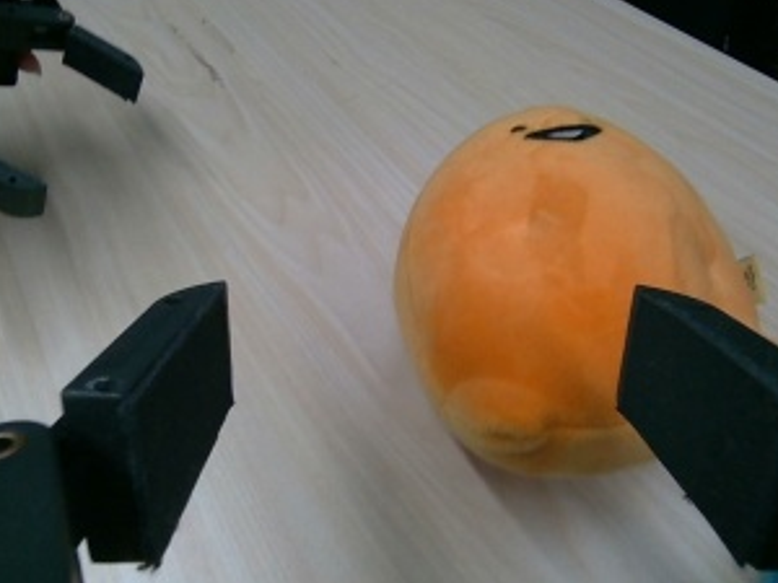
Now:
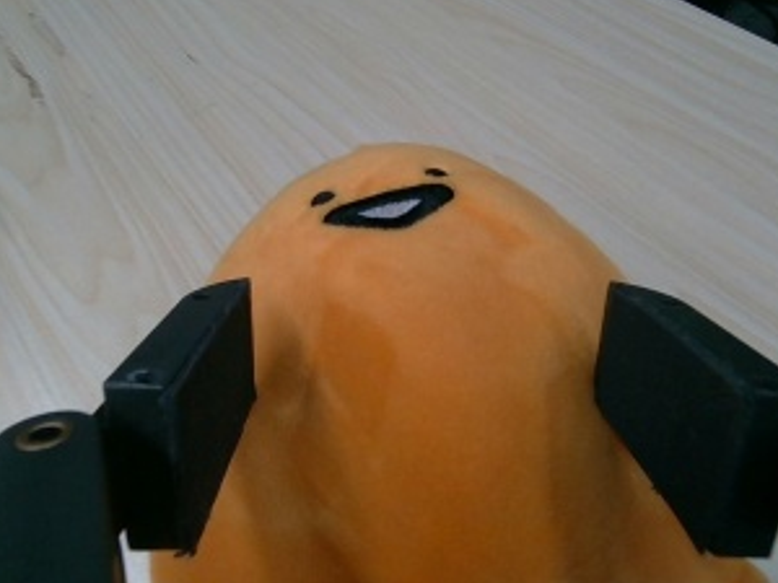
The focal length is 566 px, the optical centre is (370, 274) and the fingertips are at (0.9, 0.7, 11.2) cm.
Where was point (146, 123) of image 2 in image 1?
[305, 105]
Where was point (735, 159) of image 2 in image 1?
[758, 166]
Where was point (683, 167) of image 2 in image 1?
[719, 168]
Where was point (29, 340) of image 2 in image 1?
[238, 244]
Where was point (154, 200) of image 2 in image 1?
[319, 159]
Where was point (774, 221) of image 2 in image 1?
out of view
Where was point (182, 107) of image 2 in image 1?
[332, 96]
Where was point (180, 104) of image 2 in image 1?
[330, 94]
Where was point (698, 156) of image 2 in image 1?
[731, 162]
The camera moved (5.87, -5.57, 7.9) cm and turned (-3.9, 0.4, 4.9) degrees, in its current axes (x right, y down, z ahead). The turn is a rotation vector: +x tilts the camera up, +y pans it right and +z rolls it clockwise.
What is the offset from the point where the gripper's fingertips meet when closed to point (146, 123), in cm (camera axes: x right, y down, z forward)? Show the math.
In image 1: (305, 105)
Lens distortion: small
Corrected for the turn = (305, 105) rotated by (3.9, -0.4, -4.9) degrees = (283, 69)
Disparity in x = 283 - 146 = 137 px
Pixels from centre = 283 - 370 = -87 px
Depth = (focal length * move right - pixels from centre * move ahead) / disparity = (566 * 5.87 - (-87) * 7.9) / 137 = (3322.42 - (-687.3)) / 137 = 4009.72 / 137 = 29.3 cm
Right of the camera = (x - centre x) * depth / focal length = (146 - 370) * 29.3 / 566 = -11.6 cm
Down from the camera = (y - centre y) * depth / focal length = (123 - 274) * 29.3 / 566 = -7.8 cm
Offset = (right, down, depth) - fingertips = (-11.6, -7.8, 29.3) - (0.9, 0.7, 11.2) = (-12.5, -8.5, 18.1) cm
Between the fingers? no
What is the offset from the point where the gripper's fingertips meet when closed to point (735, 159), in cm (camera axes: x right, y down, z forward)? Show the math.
In image 1: (758, 166)
Lens distortion: small
Corrected for the turn = (758, 166) rotated by (3.9, -0.4, -4.9) degrees = (747, 93)
Disparity in y = 93 - 159 = -66 px
Pixels from centre = 93 - 274 = -181 px
Depth = (focal length * move down - pixels from centre * move ahead) / disparity = (566 * (-5.57) - (-181) * 7.9) / (-66) = (-3152.62 - (-1429.9)) / (-66) = -1722.72 / (-66) = 26.1 cm
Right of the camera ≈ 17.0 cm
Down from the camera ≈ -5.4 cm
Offset = (right, down, depth) - fingertips = (17.0, -5.4, 26.1) - (0.9, 0.7, 11.2) = (16.1, -6.1, 14.9) cm
Between the fingers? no
